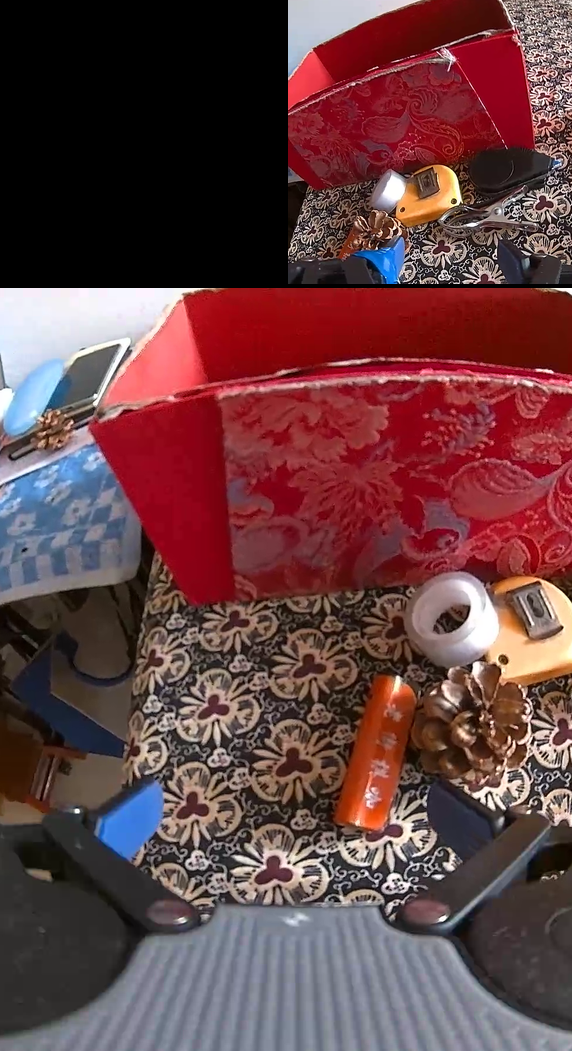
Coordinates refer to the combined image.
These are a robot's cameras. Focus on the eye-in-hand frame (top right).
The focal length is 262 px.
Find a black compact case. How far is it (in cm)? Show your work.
Pixel: (507, 168)
Edge pixels: (471, 178), (548, 156)
Size in the image = √((548 − 471)² + (178 − 156)²) = 80 px
Physical size ≈ 7.5 cm
Depth = focal length × physical size ÷ size in the image = 262 × 7.5 ÷ 80 = 24.6 cm
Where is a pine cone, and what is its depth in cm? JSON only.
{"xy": [377, 230], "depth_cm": 20.8}
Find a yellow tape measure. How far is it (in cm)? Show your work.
Pixel: (430, 193)
Edge pixels: (398, 202), (459, 185)
Size in the image = √((459 − 398)² + (202 − 185)²) = 63 px
Physical size ≈ 6.0 cm
Depth = focal length × physical size ÷ size in the image = 262 × 6.0 ÷ 63 = 25.0 cm
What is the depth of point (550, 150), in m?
0.24
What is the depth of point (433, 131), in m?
0.23
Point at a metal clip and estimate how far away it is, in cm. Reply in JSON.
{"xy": [486, 218], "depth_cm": 21.1}
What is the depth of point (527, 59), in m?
0.34
